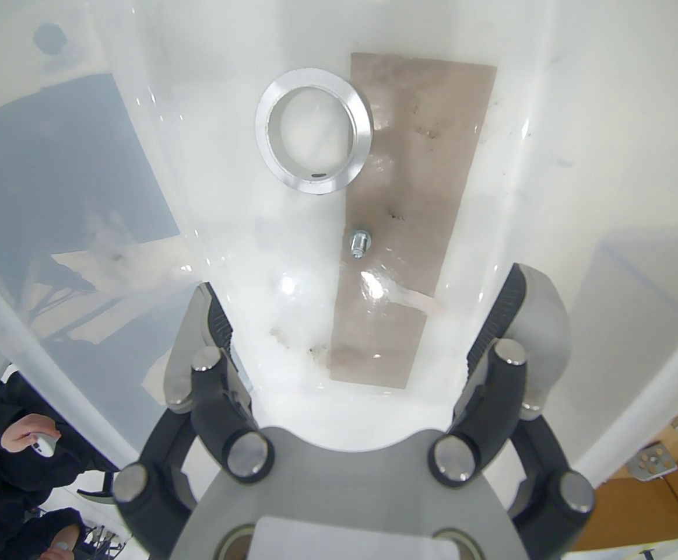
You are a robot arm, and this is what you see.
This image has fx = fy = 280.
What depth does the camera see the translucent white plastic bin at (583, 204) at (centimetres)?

13.1 centimetres or so.

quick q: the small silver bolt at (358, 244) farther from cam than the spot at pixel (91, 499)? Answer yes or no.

No.

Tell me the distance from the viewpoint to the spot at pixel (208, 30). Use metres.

I'd say 0.107 metres.

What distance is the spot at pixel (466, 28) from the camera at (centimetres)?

Roughly 9.8 centimetres.

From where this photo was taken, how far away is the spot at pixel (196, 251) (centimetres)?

The spot at pixel (196, 251) sits about 17.2 centimetres away.

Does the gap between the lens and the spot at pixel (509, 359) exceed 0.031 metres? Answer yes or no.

Yes.

